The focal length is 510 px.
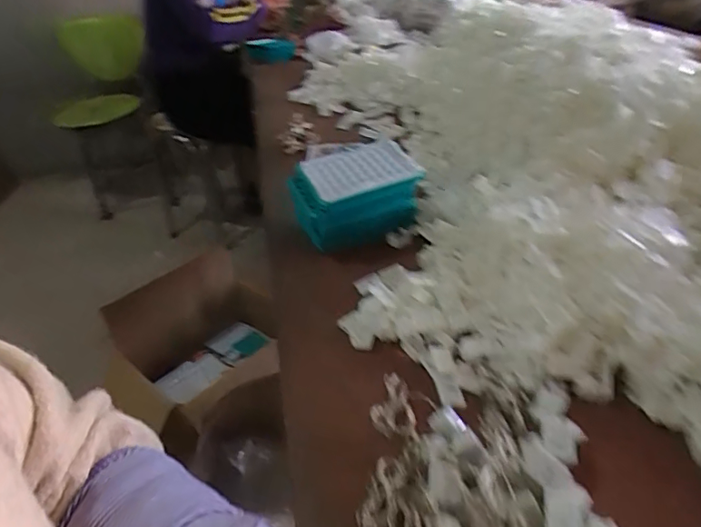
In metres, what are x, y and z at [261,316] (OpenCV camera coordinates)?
(-0.270, 0.160, 1.535)

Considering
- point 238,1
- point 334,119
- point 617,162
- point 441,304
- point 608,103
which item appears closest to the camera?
point 441,304

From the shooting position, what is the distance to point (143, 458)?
0.318 meters

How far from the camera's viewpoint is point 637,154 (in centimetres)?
58.9

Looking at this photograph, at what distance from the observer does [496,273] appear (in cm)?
51.6

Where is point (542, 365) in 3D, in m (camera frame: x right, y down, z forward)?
(0.162, 0.086, 0.430)

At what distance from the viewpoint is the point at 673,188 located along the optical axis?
0.548 m

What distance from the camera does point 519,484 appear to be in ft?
1.107

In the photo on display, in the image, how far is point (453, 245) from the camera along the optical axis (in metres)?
0.571

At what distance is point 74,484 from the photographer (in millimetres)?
295

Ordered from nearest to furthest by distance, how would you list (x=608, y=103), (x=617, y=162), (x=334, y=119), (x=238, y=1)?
(x=617, y=162)
(x=608, y=103)
(x=334, y=119)
(x=238, y=1)

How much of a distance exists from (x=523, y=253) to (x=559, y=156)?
0.176 meters

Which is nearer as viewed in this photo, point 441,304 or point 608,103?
point 441,304

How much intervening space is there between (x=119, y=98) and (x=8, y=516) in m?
2.662

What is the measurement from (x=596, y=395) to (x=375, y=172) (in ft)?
1.127

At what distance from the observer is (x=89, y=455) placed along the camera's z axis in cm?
31.0

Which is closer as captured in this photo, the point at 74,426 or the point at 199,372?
the point at 74,426

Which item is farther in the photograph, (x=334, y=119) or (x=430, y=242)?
(x=334, y=119)

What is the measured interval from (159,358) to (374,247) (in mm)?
1099

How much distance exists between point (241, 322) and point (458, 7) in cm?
121.9

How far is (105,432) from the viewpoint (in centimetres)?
32.8

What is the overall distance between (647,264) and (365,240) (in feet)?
1.020

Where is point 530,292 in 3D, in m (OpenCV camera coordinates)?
(0.165, 0.026, 0.467)
